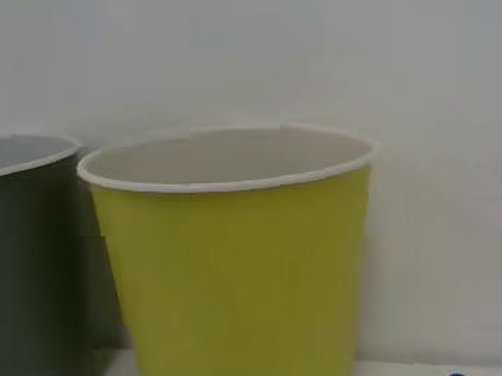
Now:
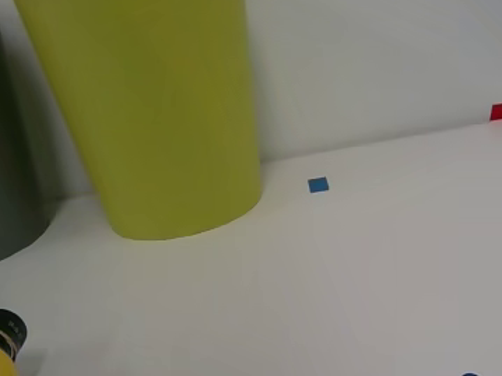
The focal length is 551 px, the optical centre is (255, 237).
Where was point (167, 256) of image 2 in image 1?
out of view
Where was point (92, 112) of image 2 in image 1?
[156, 337]
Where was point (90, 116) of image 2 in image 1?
[152, 338]
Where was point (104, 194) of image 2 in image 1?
out of view
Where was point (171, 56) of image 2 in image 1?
[263, 303]
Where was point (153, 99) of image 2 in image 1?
[230, 346]
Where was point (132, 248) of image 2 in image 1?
out of view
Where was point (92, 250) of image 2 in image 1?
out of view
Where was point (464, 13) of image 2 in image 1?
out of view
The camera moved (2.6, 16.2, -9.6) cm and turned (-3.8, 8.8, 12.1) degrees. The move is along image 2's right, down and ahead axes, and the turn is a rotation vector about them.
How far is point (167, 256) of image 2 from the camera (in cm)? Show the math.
Match in image 1: out of view, so can't triangulate
Depth ≈ 46.5 cm
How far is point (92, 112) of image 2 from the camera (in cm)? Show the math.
Match in image 1: (156, 337)
Lens distortion: small
Without the rotation = (156, 337) rotated by (3.8, -8.8, -12.1) degrees = (88, 331)
Shift in y = 331 - 112 = 219 px
Pixels from centre = 331 - 237 = 94 px
Depth = (focal length · move down - pixels from centre · move ahead) / shift = (551 · 16.2 - 94 · (-9.6)) / 219 = (8926.2 - (-902.4)) / 219 = 9828.6 / 219 = 44.9 cm
